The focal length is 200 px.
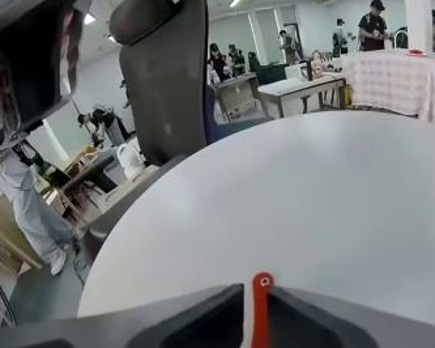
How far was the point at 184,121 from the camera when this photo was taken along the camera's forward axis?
2.002 feet

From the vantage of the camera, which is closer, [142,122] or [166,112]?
[166,112]

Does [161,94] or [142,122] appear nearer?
[161,94]

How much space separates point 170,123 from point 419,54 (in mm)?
1439

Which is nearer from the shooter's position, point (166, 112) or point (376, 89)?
point (166, 112)

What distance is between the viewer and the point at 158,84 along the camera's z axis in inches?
25.28

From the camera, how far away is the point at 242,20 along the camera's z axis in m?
4.167

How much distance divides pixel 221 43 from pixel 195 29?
4.782 m

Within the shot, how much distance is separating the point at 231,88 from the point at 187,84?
11.190ft

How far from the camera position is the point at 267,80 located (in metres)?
4.493

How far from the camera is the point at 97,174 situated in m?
0.790

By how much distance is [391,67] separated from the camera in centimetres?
80.5

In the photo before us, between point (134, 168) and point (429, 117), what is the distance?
142.9 centimetres

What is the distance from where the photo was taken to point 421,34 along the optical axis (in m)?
1.184

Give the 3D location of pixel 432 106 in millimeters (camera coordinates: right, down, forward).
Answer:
(1080, -393, 627)

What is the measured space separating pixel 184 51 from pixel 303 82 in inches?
50.12

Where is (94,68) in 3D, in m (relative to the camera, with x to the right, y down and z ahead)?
(-2.993, -2.484, 4.281)

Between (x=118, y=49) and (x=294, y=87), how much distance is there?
4.583 meters

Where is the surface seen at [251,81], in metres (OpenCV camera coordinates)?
(0.597, -1.789, 3.630)

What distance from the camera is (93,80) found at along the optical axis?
14.533 ft

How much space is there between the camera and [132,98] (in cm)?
78.5
